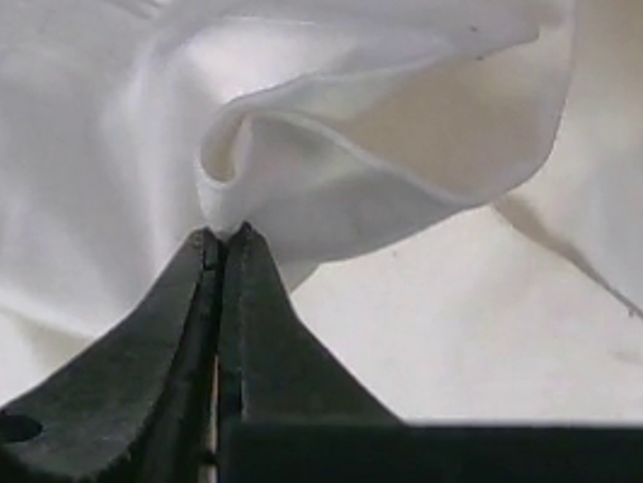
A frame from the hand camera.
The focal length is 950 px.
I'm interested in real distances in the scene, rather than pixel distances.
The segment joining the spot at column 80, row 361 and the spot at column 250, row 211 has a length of 5.9 centimetres.
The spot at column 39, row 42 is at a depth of 23.6 centimetres.
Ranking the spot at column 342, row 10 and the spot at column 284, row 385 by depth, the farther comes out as the spot at column 342, row 10.
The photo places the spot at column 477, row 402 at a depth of 26.6 centimetres.
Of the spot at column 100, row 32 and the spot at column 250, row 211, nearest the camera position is the spot at column 250, row 211.
